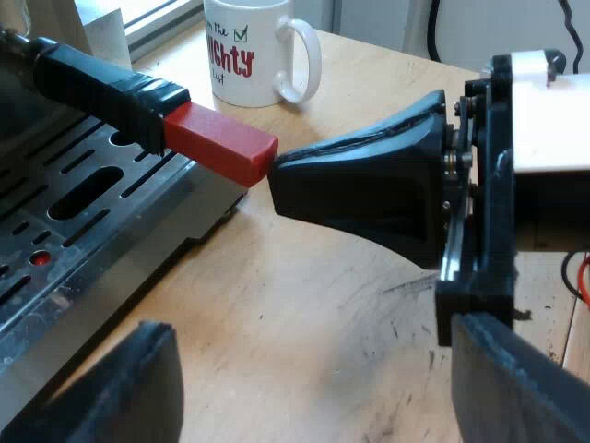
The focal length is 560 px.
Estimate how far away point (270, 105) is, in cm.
53.7
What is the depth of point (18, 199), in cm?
34.1
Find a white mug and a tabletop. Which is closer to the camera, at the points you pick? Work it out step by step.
White mug: at (254, 51), depth ~ 49.2 cm
Tabletop: at (305, 305), depth ~ 36.5 cm
Depths: 36.5 < 49.2
Answer: tabletop
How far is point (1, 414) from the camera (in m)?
0.27
